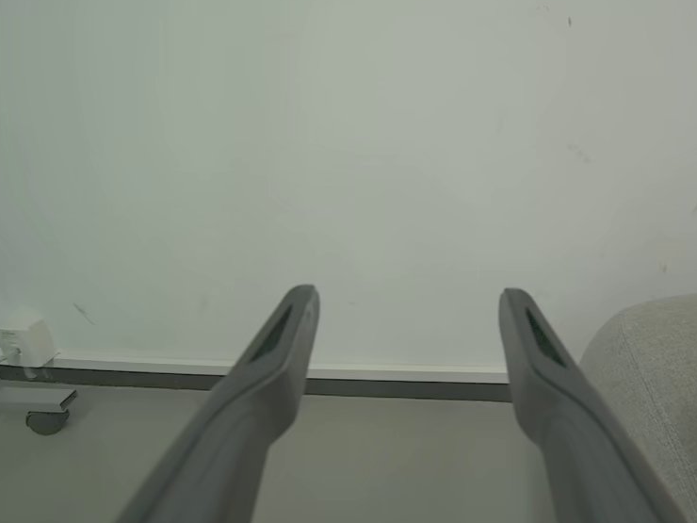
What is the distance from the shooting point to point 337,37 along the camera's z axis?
611mm

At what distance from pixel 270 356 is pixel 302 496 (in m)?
0.680

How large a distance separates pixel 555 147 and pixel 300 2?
0.381 metres

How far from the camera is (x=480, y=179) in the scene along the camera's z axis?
2.072 feet

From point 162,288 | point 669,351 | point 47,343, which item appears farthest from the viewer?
point 47,343

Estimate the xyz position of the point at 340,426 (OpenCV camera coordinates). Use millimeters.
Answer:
(-15, 287, 799)

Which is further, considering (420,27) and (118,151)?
(118,151)

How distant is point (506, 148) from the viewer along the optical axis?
0.604 meters

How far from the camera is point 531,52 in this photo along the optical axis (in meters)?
0.549

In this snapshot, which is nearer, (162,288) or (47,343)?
(162,288)

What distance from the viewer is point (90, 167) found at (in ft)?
2.633

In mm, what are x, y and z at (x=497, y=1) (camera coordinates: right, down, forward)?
(179, -316, 538)

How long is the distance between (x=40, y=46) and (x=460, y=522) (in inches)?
35.95

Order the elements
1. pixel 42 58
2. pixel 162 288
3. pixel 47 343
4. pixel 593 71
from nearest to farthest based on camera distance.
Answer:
pixel 593 71 → pixel 42 58 → pixel 162 288 → pixel 47 343

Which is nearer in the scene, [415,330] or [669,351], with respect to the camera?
[669,351]

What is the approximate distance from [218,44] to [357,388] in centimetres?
59.3

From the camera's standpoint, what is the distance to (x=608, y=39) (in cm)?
51.6

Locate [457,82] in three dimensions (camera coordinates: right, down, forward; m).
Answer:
(0.141, -0.234, 0.589)

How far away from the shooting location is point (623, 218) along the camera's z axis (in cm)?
59.5

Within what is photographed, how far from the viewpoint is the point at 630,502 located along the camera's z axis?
0.056m

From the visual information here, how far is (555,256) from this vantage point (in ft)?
2.118

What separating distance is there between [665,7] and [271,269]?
0.659 metres

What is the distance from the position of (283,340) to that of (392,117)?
1.923 feet
